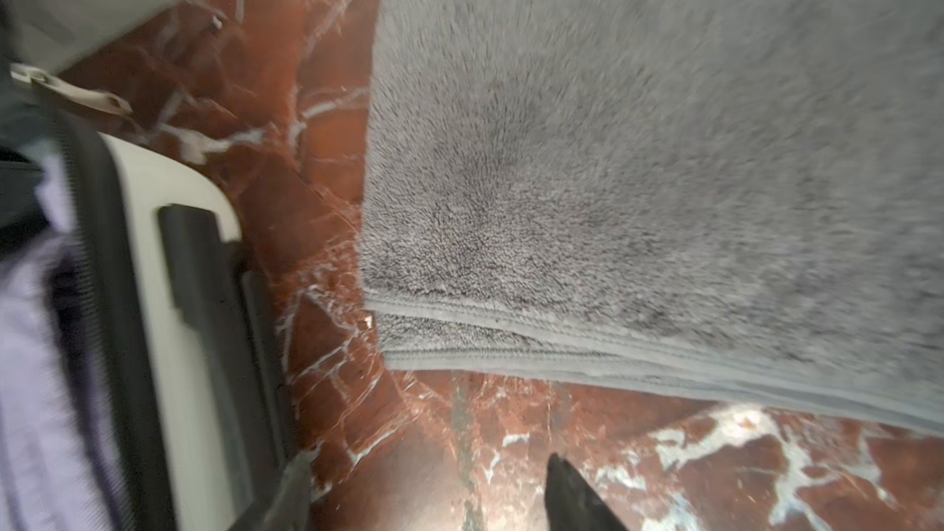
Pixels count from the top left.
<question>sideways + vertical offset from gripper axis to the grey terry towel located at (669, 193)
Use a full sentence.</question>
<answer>The sideways and vertical offset from the gripper's axis to the grey terry towel located at (669, 193) is 105 millimeters to the right and 39 millimeters up.</answer>
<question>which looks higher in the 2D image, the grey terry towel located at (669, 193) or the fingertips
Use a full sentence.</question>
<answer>In the 2D image, the grey terry towel located at (669, 193) appears higher than the fingertips.</answer>
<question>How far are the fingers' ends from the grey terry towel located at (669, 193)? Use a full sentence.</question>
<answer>The grey terry towel located at (669, 193) lies roughly 143 millimeters from the fingertips.</answer>
